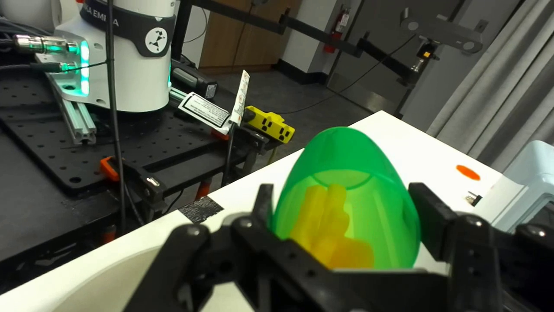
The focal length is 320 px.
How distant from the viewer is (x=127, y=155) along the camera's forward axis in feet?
1.364

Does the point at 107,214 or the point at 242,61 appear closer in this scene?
the point at 107,214

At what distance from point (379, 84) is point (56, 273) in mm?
3690

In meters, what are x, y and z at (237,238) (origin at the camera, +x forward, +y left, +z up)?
(0.116, 0.015, -0.030)

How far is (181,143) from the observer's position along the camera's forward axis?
48.4 centimetres

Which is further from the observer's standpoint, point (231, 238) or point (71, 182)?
point (71, 182)

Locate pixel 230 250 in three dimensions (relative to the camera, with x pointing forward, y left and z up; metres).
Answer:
(0.114, 0.017, -0.034)

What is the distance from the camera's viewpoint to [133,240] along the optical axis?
1.051 ft

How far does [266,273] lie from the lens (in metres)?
0.098

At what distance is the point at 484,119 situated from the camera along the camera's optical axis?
1993 millimetres

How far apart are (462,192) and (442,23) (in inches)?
14.58

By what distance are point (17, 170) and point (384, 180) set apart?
1.263 ft

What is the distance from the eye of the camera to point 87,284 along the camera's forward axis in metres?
0.214

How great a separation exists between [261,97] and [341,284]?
298.6 cm

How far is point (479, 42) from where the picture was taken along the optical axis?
1.995 ft

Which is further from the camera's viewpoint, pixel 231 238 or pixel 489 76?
pixel 489 76

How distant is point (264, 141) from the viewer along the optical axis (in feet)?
1.738

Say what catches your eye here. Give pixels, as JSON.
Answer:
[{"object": "green cup", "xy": [342, 147]}]
